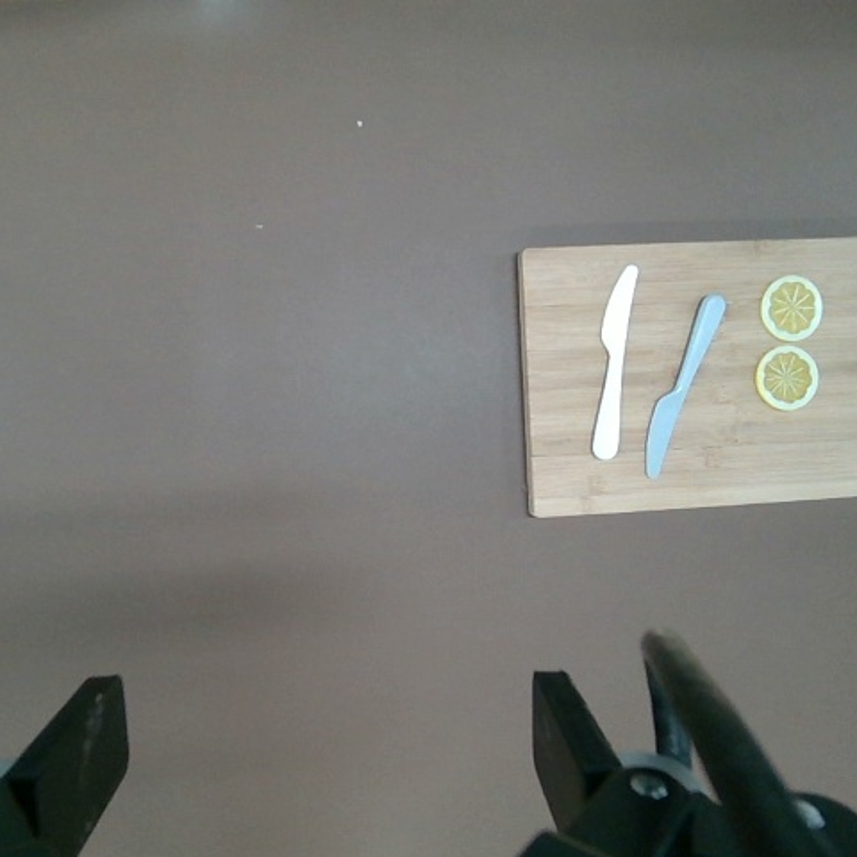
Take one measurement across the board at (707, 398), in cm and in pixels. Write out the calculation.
True span: about 24.0 cm
Edges: (703, 242), (711, 508)
Span in the image = sqrt((711 - 703)^2 + (508 - 242)^2) = 266 px
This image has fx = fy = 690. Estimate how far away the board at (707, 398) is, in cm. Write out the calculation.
Distance from the camera = focal length * true span / span in the image = 690 * 24.0 / 266 = 62.3 cm
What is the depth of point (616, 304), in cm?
61.3
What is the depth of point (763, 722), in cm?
64.8
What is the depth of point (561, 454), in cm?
61.6
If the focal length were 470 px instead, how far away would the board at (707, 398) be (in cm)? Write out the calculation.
Distance from the camera = focal length * true span / span in the image = 470 * 24.0 / 266 = 42.4 cm
